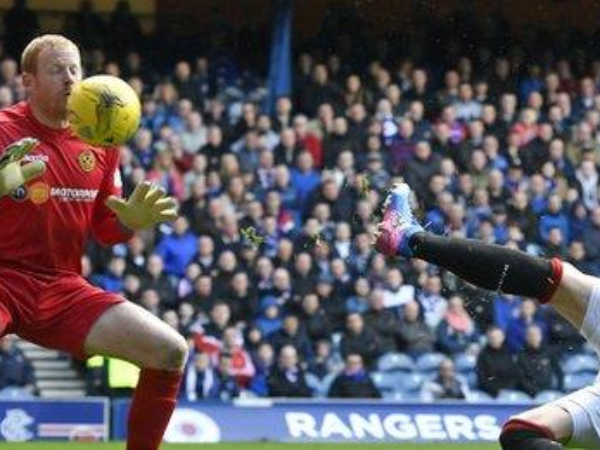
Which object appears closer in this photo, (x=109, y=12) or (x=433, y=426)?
(x=433, y=426)

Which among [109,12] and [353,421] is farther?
[109,12]

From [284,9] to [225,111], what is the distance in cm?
172

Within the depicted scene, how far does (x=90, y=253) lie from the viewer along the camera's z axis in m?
18.1

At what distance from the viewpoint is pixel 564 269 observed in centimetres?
697

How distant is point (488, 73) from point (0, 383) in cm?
732

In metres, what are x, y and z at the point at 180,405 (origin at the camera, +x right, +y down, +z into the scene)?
(-0.98, 1.48, 16.22)

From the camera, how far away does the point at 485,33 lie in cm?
2191

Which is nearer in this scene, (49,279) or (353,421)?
(49,279)

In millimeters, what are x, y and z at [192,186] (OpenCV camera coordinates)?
(-1026, -373, 18908)

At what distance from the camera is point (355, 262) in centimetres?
1870

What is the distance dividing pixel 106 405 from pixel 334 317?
276cm

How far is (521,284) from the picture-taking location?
6922mm

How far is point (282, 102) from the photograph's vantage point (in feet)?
64.7

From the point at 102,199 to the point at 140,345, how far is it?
77 cm

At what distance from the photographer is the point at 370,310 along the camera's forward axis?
18.2 meters

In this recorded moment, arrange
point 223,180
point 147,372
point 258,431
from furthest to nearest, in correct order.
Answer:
point 223,180 → point 258,431 → point 147,372

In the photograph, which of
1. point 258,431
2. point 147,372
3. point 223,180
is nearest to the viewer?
point 147,372

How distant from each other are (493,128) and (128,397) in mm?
5551

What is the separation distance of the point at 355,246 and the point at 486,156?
1683mm

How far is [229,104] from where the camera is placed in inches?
802

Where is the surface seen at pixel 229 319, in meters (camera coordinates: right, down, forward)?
(-0.65, 0.86, 17.99)

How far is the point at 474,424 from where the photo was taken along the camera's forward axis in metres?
16.6
